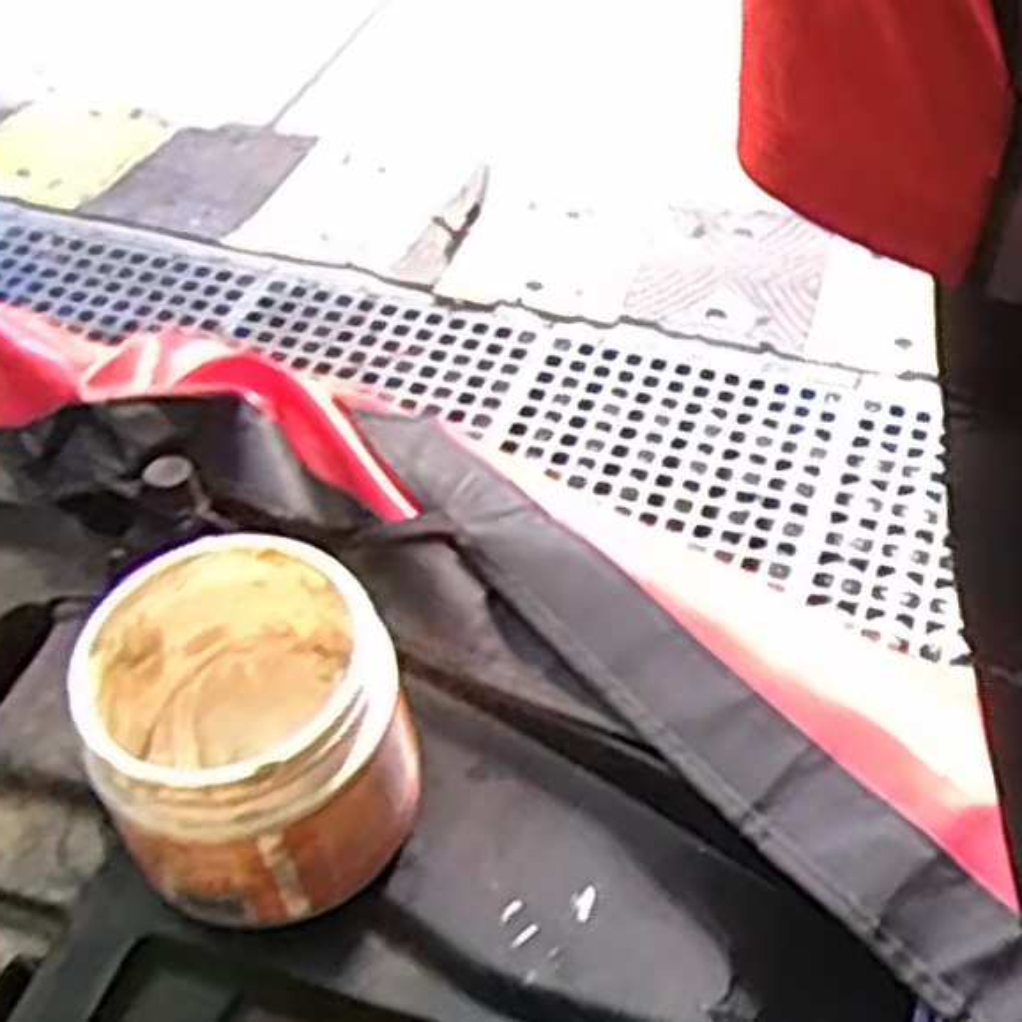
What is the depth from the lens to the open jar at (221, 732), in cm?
46.6
